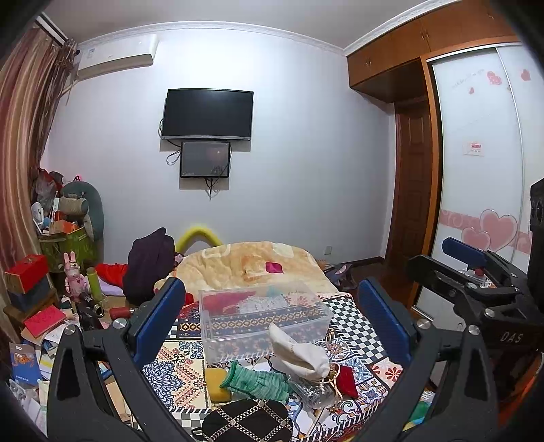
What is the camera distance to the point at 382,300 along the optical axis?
0.087 m

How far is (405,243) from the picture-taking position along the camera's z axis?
2020mm

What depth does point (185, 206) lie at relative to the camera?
1.618m

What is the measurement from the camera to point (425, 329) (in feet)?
0.202

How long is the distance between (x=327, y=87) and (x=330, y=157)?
2.504 ft

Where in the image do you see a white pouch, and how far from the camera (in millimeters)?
[299, 353], 258 millimeters

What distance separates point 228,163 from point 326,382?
5.164 ft

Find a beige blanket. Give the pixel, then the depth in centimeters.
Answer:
[251, 268], 95.3 centimeters

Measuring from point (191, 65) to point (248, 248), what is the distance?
1643 mm

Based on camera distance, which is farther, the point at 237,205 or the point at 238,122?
the point at 237,205

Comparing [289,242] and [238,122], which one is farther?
[289,242]

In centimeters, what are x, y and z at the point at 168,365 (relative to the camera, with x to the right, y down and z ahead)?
(-19.8, 27.6, 28.7)

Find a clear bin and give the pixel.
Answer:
(261, 319)

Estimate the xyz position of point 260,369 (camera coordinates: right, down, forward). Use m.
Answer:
(-0.022, 0.276, 0.312)

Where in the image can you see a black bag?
[248,421]

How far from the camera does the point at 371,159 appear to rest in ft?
6.899

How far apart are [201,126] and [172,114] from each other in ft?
0.900

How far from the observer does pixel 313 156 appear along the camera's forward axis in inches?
73.85

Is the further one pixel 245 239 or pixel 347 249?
pixel 347 249

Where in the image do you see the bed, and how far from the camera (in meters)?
(360, 326), 0.426 meters

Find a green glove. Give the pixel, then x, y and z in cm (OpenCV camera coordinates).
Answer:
[258,380], at (-2.2, 24.3, 24.6)

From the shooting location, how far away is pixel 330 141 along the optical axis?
1902 mm

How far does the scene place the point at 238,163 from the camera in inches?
66.38
